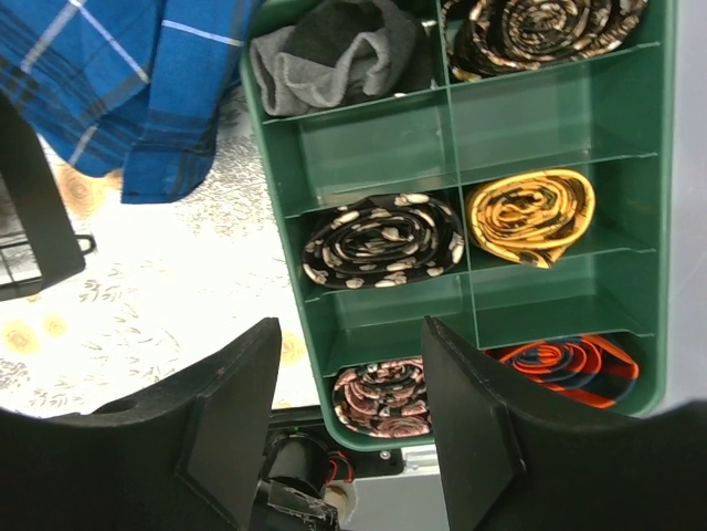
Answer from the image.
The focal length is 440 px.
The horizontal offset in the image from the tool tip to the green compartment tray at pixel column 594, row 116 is 7 inches right.
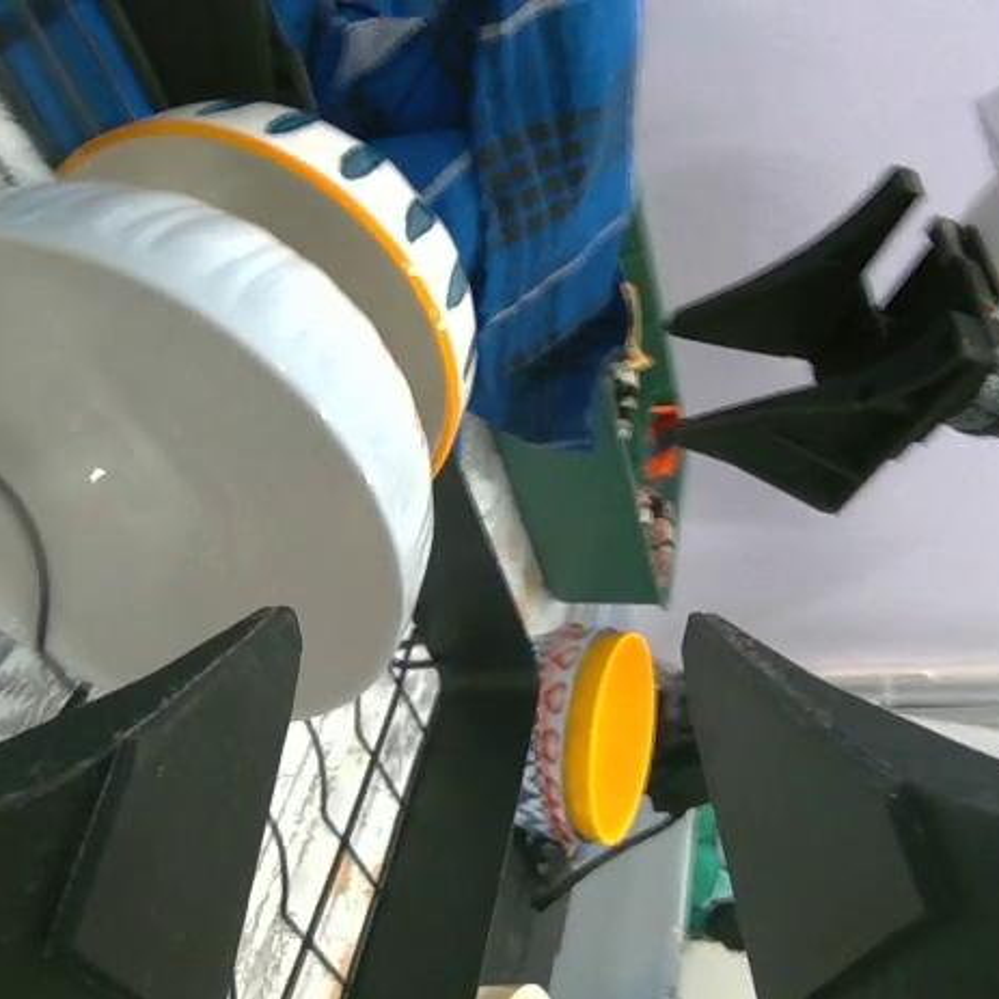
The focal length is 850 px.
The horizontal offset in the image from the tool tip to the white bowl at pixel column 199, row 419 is 2 inches left.
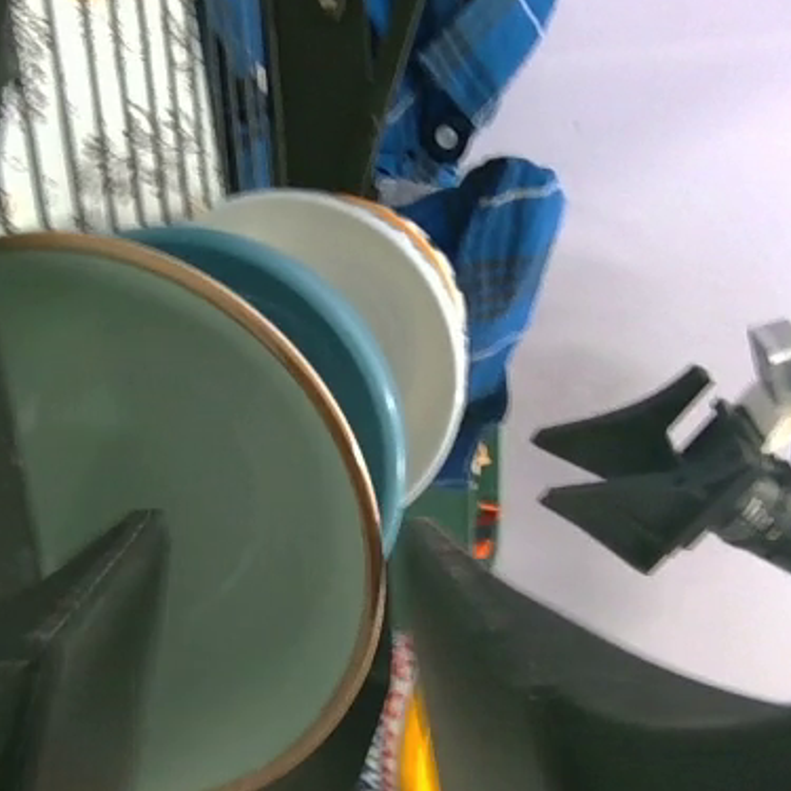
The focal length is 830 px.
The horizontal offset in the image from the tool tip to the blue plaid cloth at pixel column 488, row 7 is 4 inches right.
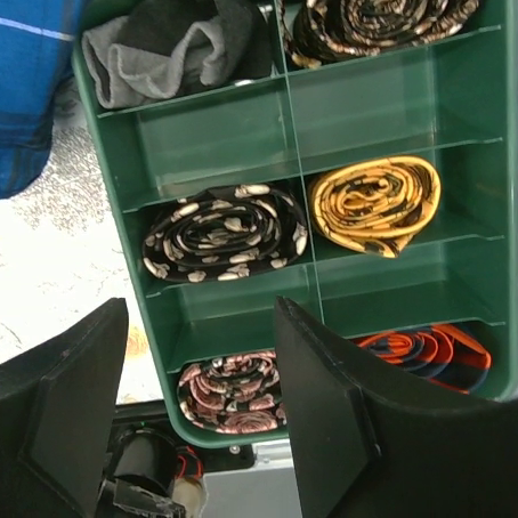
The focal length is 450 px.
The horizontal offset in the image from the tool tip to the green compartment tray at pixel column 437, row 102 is 7 inches right.
